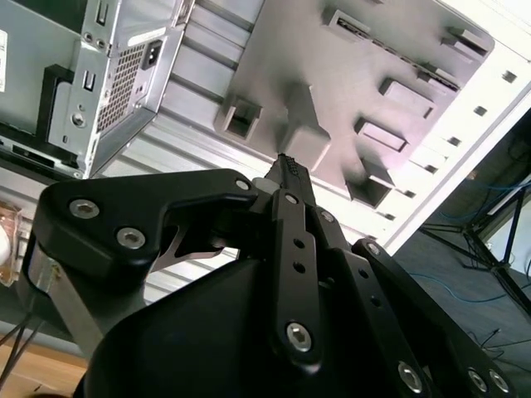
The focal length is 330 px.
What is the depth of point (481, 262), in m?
1.139
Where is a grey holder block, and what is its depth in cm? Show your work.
Location: (369, 192)
Opposite edges: (358, 201), (382, 168)
Span in the image = sqrt((382 - 358)^2 + (201 - 168)^2) = 41 px
Actual span ≈ 4.7 cm
Distance = focal length * actual span / span in the image = 330 * 4.7 / 41 = 37.8 cm
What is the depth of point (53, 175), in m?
0.220
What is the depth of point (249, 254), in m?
0.117
